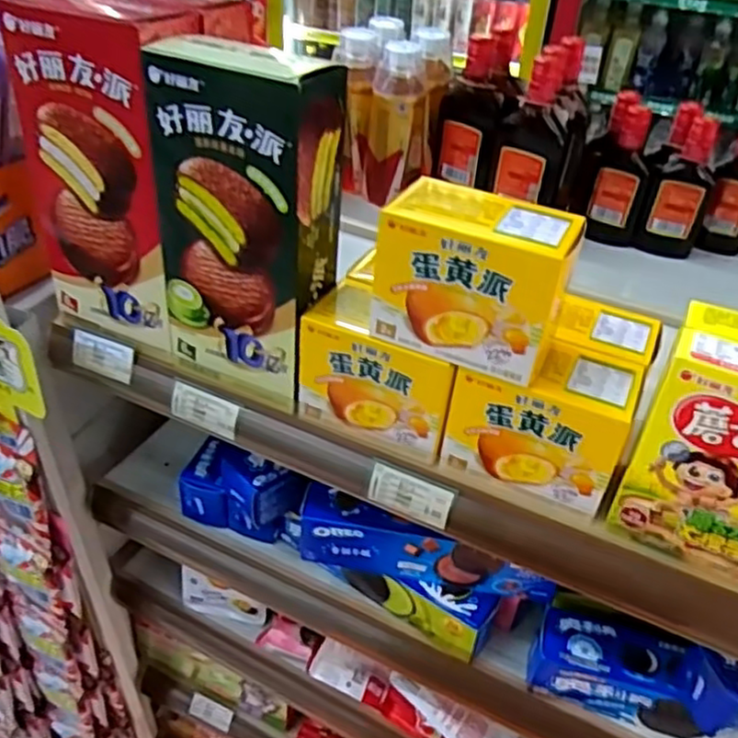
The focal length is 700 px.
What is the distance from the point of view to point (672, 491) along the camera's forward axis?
1.332 ft

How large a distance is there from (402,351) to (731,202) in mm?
564

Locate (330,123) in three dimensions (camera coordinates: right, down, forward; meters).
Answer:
(-0.023, -0.147, 0.422)

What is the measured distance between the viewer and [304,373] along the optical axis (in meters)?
0.48

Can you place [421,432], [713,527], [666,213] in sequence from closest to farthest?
[713,527]
[421,432]
[666,213]

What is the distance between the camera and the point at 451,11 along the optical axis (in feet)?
6.97

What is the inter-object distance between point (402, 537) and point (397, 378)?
163mm

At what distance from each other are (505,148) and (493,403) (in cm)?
45.9

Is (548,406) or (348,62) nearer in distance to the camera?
(548,406)

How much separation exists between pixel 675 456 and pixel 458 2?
206.5cm

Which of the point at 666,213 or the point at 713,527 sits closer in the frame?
the point at 713,527

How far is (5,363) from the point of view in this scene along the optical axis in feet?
1.79

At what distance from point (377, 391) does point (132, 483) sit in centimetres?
37.6

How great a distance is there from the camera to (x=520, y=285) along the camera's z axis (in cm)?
38.4

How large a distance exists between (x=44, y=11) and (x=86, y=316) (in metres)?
0.22

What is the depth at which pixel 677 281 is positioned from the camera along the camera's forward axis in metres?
0.87

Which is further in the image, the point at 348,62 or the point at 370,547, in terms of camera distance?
the point at 348,62

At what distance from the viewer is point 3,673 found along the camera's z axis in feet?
2.60

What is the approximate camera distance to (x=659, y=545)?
1.406 feet

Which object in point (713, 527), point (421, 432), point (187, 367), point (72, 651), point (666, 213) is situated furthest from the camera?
point (666, 213)

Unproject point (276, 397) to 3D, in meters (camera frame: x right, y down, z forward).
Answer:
(-0.067, 0.021, 0.505)

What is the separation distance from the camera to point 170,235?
0.48 metres

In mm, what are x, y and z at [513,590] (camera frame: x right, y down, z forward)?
(116, 179, 561)
